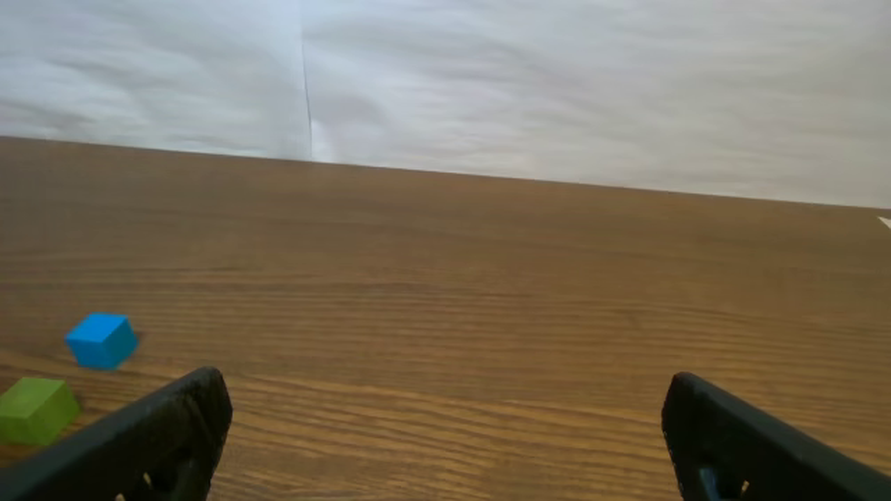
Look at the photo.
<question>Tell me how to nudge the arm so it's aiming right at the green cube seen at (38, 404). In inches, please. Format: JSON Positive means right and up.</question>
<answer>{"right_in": -9.1, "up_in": -4.8}</answer>
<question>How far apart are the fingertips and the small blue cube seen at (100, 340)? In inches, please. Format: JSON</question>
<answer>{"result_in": 12.2}</answer>
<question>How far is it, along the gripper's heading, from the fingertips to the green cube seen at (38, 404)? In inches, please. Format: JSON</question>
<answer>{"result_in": 4.3}</answer>
